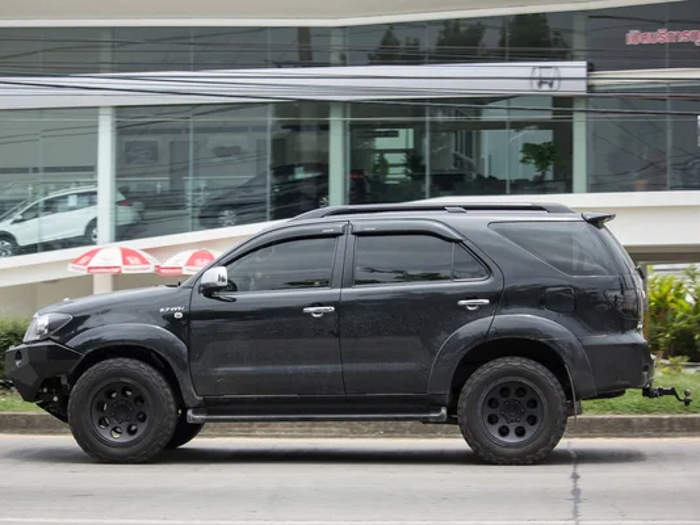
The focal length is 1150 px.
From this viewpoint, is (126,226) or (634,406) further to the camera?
(126,226)

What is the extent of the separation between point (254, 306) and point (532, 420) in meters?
2.40

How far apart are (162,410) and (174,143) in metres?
19.7

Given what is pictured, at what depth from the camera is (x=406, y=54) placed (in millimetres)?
28161

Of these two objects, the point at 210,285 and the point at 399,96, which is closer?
the point at 210,285

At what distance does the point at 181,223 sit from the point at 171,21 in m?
5.32

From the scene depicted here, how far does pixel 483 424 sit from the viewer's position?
29.7 ft

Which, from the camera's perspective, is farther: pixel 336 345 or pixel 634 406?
pixel 634 406

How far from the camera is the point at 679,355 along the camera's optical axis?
18.0 m

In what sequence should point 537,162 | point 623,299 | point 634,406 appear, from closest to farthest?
point 623,299 → point 634,406 → point 537,162

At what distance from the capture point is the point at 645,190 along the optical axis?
27031mm

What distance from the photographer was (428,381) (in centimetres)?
904

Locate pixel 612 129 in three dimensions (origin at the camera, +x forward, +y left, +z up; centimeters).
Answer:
(2705, -618, 313)

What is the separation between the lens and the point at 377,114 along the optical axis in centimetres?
2814

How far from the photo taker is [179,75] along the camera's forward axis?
27979 mm

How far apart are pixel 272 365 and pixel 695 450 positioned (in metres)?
3.88

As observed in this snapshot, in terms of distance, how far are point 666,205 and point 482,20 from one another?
6.32 metres

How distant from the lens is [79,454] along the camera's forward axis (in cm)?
1022

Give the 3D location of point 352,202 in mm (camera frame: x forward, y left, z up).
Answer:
(28113, -64, 1465)

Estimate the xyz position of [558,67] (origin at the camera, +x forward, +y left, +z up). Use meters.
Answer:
(27.36, -4.97, 4.64)

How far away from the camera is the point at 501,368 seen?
9024mm

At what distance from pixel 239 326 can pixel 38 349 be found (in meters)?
1.71

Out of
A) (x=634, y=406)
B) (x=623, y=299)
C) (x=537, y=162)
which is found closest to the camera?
(x=623, y=299)
